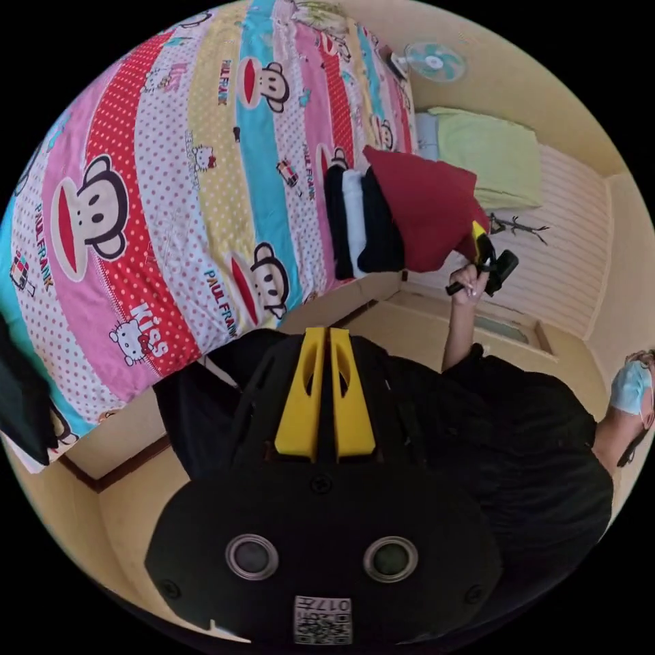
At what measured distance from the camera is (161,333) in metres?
0.24

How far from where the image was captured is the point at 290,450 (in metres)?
0.06

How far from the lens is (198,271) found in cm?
26.6

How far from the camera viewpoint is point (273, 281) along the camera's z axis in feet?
1.27

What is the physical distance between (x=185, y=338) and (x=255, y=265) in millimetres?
187

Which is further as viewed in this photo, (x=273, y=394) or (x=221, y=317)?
(x=221, y=317)

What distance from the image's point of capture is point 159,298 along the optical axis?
22.7cm

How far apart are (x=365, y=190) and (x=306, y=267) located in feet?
0.83

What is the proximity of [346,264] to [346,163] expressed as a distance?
303mm

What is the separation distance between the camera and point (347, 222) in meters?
0.46

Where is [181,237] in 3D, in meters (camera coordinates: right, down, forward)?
(-0.234, -0.153, 0.227)

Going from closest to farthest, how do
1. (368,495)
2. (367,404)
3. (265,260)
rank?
(368,495) → (367,404) → (265,260)

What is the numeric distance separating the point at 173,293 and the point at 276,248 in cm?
22.0

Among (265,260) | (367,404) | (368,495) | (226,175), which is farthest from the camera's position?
(265,260)

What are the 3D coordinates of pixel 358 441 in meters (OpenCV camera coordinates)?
(0.010, 0.039, 0.064)

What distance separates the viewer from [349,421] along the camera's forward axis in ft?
0.23

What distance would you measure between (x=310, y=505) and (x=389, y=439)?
3.7 cm

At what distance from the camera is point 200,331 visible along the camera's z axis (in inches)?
11.75

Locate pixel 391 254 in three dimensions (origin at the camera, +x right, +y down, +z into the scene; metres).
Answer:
(0.172, -0.221, 0.489)

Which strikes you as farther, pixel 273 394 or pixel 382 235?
pixel 382 235

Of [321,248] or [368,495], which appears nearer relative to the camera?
[368,495]

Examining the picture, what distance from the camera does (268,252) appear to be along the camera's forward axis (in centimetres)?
36.0

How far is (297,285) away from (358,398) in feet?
1.31
